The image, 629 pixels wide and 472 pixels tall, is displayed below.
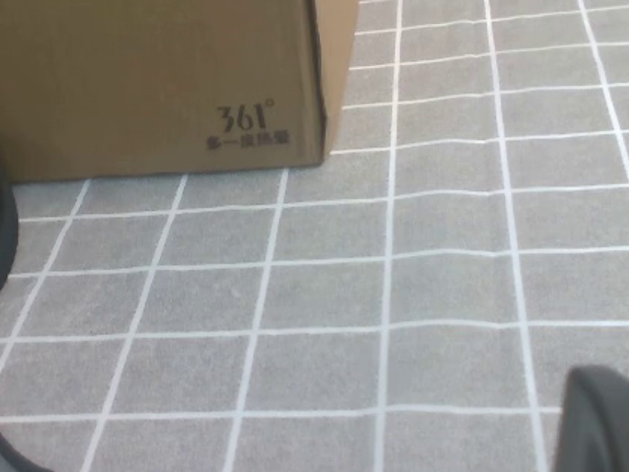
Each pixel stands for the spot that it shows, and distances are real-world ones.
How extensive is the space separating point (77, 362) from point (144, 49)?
0.444 feet

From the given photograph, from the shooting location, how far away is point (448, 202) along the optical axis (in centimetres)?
38.1

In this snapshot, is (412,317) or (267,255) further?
(267,255)

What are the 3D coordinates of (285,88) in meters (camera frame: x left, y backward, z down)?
(0.012, -0.389, -0.063)

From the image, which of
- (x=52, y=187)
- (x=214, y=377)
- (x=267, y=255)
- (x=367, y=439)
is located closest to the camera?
(x=367, y=439)

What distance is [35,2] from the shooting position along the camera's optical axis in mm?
371

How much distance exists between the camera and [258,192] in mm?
405

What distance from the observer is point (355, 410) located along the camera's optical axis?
0.982 feet

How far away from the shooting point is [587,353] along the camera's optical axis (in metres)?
0.31

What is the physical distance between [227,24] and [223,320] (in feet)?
0.40

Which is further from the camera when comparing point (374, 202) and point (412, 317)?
point (374, 202)

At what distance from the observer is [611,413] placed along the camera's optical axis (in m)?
0.09

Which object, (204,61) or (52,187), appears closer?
(204,61)

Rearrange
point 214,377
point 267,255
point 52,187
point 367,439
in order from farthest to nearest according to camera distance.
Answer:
1. point 52,187
2. point 267,255
3. point 214,377
4. point 367,439

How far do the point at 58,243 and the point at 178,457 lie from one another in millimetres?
141

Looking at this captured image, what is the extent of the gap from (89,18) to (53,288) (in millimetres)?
112

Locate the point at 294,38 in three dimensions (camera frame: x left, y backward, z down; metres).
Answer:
(0.008, -0.375, -0.081)

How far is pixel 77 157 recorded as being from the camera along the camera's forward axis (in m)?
0.42

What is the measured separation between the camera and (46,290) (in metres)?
0.37

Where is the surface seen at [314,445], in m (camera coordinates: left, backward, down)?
(0.000, -0.290, 0.067)

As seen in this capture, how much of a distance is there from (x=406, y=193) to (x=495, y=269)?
6.1 cm

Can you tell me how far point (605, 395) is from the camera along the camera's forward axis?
0.323 ft

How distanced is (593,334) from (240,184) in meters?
0.17
